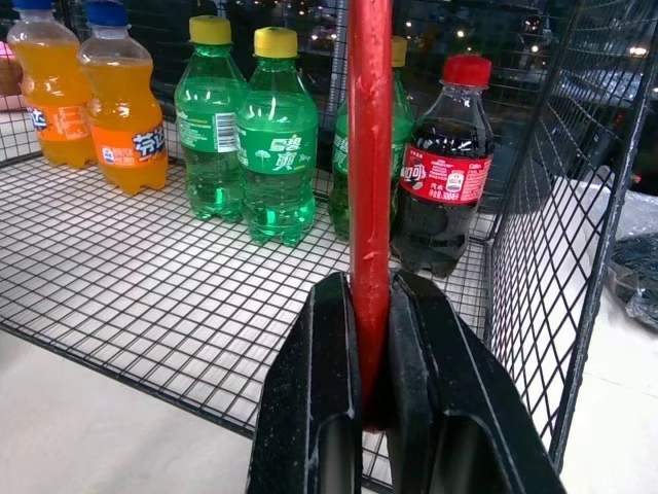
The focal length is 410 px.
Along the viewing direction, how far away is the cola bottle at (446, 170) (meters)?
Roughly 0.293 meters.

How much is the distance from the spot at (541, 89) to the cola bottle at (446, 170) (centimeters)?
They're about 13.1 centimeters apart.

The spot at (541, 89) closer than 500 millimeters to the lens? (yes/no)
Yes

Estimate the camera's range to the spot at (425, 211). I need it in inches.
Its depth is about 12.5 inches.

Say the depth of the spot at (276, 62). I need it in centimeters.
About 29.7 centimeters.

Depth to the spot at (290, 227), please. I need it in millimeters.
Around 360 millimeters.

